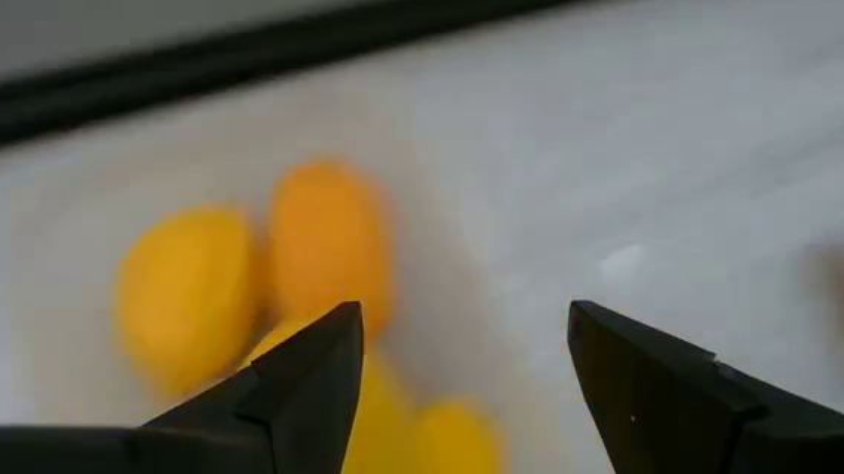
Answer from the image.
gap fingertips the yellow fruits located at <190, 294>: 9.6 cm.
